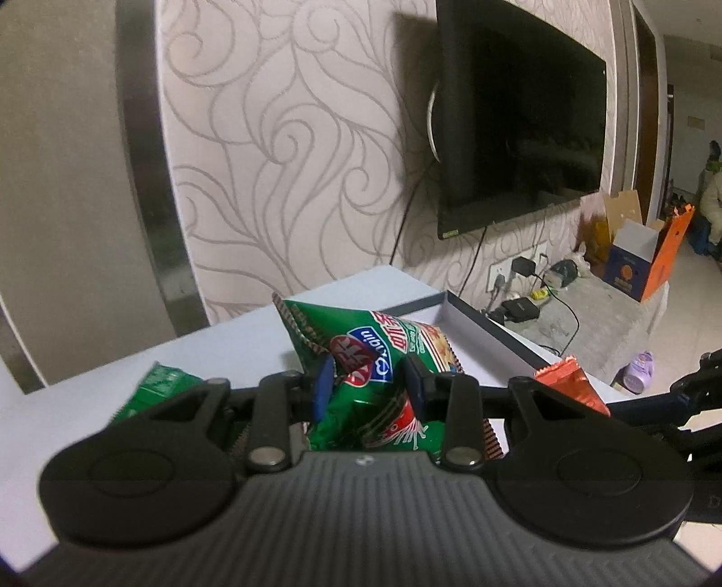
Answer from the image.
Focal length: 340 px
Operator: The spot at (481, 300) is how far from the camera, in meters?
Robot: 0.95 m
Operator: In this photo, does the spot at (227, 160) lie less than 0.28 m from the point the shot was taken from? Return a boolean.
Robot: false
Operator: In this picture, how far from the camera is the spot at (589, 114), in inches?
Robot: 33 in
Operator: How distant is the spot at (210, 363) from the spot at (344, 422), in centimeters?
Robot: 28 cm
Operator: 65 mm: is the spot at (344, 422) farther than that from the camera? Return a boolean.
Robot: true
